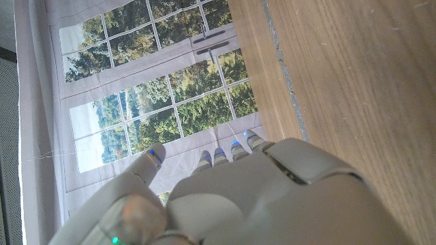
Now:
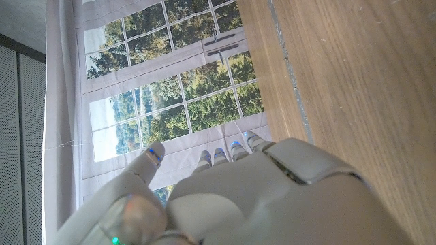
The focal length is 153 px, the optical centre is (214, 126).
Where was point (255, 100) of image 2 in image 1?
[248, 100]
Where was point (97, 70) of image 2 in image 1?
[76, 72]
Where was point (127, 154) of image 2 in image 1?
[115, 163]
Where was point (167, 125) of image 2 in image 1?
[157, 130]
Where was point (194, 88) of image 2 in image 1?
[184, 90]
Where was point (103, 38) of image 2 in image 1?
[81, 37]
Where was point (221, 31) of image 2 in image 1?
[210, 28]
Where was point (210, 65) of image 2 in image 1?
[200, 65]
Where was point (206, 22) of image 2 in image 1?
[194, 18]
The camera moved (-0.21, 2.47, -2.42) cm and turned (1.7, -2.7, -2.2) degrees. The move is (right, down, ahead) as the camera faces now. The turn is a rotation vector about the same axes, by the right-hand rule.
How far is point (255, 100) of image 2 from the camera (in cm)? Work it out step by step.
In image 1: (248, 100)
Lens distortion: small
With the camera's turn undone = (248, 100) rotated by (-1.7, 2.7, 2.2) degrees = (256, 106)
Shift in y = 106 - 100 = 6 px, too small to triangulate
Depth ≈ 56.6 cm
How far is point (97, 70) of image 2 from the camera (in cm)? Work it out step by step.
In image 1: (76, 72)
Lens distortion: small, but non-square pixels can throw off triangulation
Depth ≈ 66.3 cm
